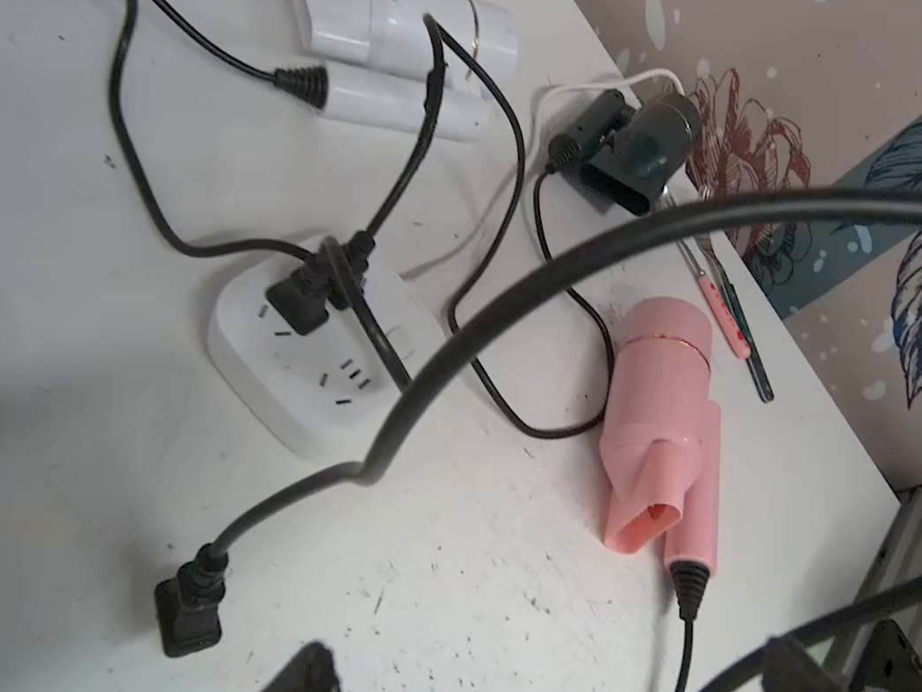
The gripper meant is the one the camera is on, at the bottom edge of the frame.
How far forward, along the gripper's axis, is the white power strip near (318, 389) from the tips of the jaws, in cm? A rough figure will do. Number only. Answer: 18
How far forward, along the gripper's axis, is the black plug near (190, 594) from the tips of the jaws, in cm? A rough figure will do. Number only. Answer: 9
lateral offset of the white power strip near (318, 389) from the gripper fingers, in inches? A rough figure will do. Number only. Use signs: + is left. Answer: 4
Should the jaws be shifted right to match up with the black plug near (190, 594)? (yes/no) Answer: no
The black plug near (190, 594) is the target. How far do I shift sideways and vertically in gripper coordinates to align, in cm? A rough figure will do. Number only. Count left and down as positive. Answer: (13, 8)
